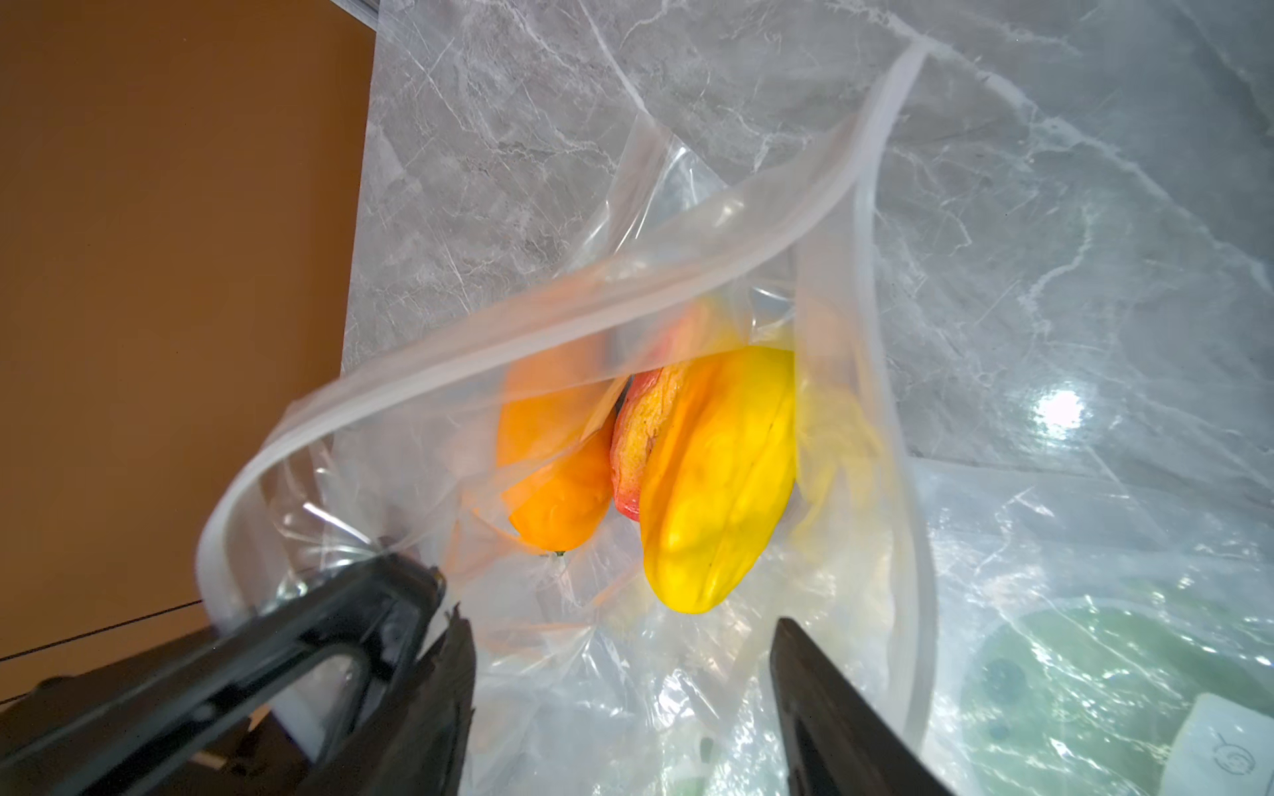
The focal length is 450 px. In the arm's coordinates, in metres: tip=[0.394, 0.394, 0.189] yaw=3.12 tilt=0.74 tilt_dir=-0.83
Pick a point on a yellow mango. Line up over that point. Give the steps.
Yellow mango: pixel (718, 475)
Where the gripper would land: (759, 537)
Gap right in the image ~ -0.012 m
Gap up in the image ~ 0.023 m
Image right, in the arm's axes = (cos(yaw), sin(yaw)) = (cos(3.12), sin(3.12)) = (-1.000, 0.022)
Image up, in the arm's axes = (-sin(yaw), cos(yaw)) = (-0.022, -1.000)
Move = gap right * image right + gap up * image up = -0.012 * (-1.000, 0.022) + 0.023 * (-0.022, -1.000) = (0.011, -0.023) m
Target = tip + move = (0.394, 0.394) + (0.011, -0.023) = (0.405, 0.371) m
Length of the move = sqrt(0.011**2 + (-0.023)**2) = 0.025 m
Lined up already (within 0.02 m)? 0.025 >= 0.02, so no
